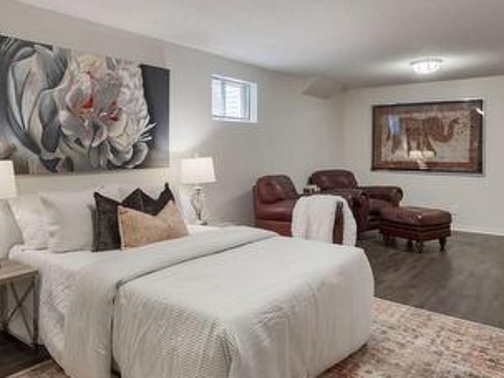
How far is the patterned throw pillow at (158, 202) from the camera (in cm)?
317.9
